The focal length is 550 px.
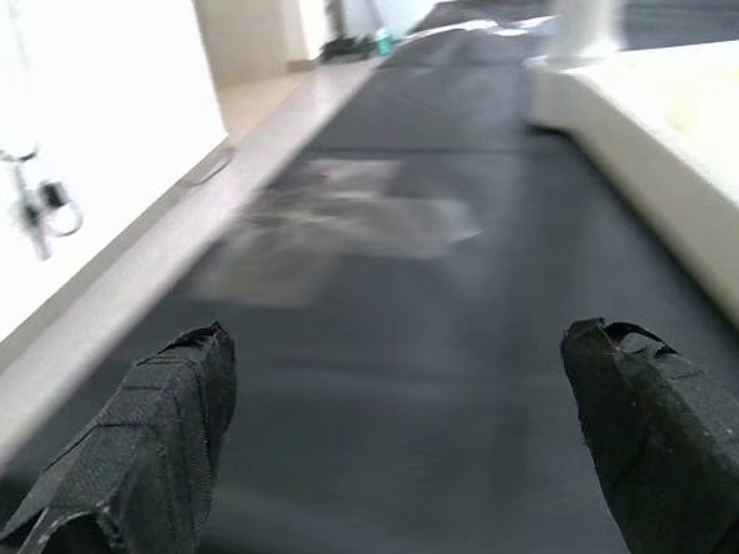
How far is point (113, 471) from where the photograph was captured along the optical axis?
0.201 ft

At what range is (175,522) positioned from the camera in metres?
0.073

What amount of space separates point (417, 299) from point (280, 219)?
5.23 inches

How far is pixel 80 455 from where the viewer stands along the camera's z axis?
0.209ft

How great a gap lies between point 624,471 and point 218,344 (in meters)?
0.069

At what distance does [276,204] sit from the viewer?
1.269ft

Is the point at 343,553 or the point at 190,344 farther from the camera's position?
the point at 343,553

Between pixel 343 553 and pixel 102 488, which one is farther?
pixel 343 553

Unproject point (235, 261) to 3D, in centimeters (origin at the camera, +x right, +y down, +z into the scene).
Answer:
(-7.9, -0.9, 32.2)

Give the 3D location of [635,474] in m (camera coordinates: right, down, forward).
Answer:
(0.038, 0.029, 0.079)

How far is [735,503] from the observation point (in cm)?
6.1

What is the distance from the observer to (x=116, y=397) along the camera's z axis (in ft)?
0.239

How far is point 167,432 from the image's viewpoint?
7.2cm

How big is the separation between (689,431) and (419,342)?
18.2 centimetres

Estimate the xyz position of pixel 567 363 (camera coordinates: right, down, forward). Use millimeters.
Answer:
(38, 17, 107)

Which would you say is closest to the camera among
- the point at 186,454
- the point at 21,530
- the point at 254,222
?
the point at 21,530

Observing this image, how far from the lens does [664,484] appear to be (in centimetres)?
7.3

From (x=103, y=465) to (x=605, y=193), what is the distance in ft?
1.199

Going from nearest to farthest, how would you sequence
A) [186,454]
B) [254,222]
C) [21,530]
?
[21,530] < [186,454] < [254,222]

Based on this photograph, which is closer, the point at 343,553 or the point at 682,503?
the point at 682,503

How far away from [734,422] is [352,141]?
1.486 ft

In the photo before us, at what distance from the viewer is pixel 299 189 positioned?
409 millimetres
